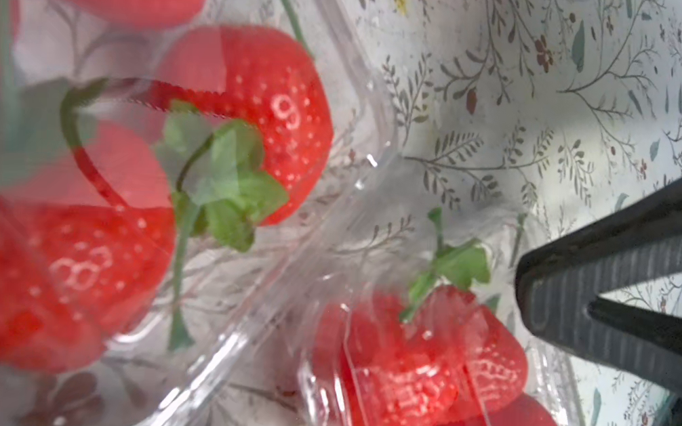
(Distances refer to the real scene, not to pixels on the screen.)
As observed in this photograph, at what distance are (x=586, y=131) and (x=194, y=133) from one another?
0.271 metres

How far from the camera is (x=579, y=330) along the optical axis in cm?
11.2

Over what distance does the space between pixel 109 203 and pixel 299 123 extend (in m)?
0.038

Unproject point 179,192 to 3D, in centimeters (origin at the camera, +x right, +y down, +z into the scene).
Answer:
(-2.8, -0.3, 7.8)

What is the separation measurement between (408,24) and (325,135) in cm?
9.8

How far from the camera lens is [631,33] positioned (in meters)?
0.354

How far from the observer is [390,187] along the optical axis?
16.1cm

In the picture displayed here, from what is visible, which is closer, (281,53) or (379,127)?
(281,53)

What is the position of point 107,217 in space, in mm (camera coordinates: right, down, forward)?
(-34, 1, 66)

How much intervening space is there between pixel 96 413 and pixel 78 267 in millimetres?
47

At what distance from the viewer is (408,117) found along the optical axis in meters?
0.171

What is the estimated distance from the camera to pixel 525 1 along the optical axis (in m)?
0.241

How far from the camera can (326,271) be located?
13.8 centimetres

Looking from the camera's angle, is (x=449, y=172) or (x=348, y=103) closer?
(x=348, y=103)

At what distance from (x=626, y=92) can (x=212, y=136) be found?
347 mm

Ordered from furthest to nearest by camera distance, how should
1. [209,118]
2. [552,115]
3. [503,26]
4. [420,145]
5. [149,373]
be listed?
[552,115], [503,26], [420,145], [149,373], [209,118]

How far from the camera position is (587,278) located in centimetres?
10.8

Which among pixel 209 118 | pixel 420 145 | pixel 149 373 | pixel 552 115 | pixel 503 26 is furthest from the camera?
pixel 552 115

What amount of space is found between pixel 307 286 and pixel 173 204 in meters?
0.063

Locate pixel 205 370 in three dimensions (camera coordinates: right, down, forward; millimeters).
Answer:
(-34, 37, 109)

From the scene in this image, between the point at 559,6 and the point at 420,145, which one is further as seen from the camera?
the point at 559,6

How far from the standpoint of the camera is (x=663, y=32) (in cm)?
41.1

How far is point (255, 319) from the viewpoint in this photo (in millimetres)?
120
